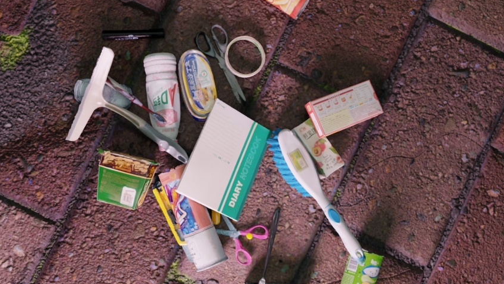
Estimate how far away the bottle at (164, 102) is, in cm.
113.7
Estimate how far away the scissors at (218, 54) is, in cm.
116.9
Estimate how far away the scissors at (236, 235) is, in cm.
115.8
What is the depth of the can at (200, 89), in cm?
114.6
